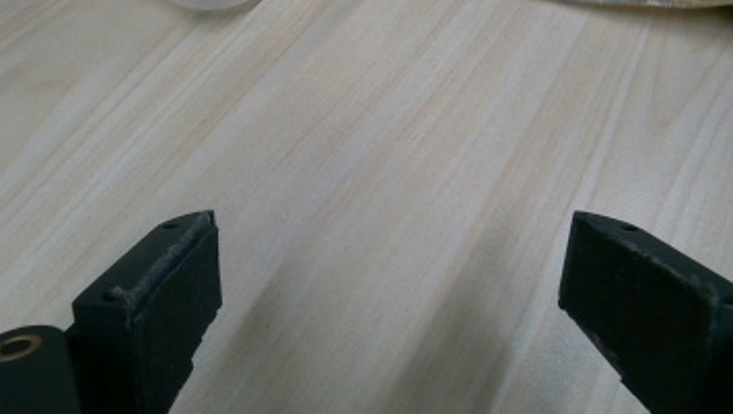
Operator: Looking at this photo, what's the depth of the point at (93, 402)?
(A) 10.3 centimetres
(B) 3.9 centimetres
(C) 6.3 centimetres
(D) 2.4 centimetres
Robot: (C) 6.3 centimetres
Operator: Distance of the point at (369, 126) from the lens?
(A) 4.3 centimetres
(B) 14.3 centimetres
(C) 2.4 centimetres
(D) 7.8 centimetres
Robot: (B) 14.3 centimetres
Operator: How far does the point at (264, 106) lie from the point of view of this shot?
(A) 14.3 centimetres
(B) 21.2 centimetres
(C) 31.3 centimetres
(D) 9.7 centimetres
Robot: (A) 14.3 centimetres
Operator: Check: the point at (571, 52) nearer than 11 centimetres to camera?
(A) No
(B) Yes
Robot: (A) No
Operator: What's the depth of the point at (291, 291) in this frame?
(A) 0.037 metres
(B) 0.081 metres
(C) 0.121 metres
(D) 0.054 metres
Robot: (C) 0.121 metres
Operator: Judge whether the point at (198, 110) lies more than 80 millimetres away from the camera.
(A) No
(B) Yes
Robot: (B) Yes
